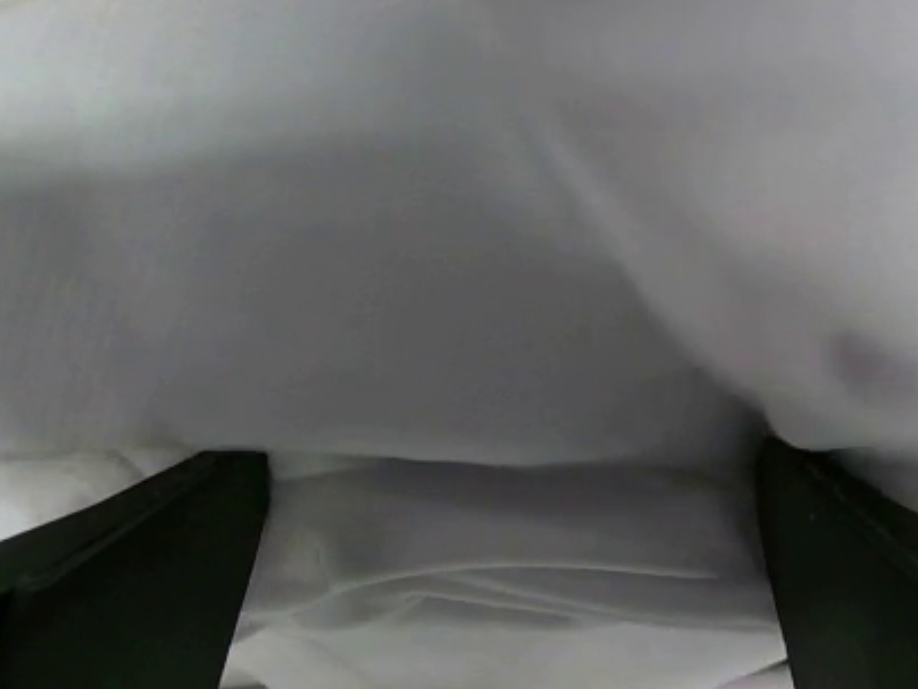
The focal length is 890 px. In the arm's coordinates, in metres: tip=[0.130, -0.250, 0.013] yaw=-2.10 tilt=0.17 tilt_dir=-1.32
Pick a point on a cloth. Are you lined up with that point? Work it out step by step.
Cloth: pixel (835, 128)
Going straight down, the gripper lands at: (506, 457)
Gap right in the image ≈ 0.039 m
Gap up in the image ≈ 0.064 m
Image right, in the arm's axes = (cos(yaw), sin(yaw)) = (cos(-2.10), sin(-2.10)) = (-0.505, -0.863)
Image up, in the arm's axes = (-sin(yaw), cos(yaw)) = (0.863, -0.505)
Move = gap right × image right + gap up × image up = 0.039 × (-0.505, -0.863) + 0.064 × (0.863, -0.505) = (0.036, -0.066) m
Target = tip + move = (0.130, -0.250) + (0.036, -0.066) = (0.166, -0.316) m
Distance to move = √(0.036² + (-0.066)²) = 0.075 m
Lined up (within 0.02 m)? 0.075 ≥ 0.02, so no
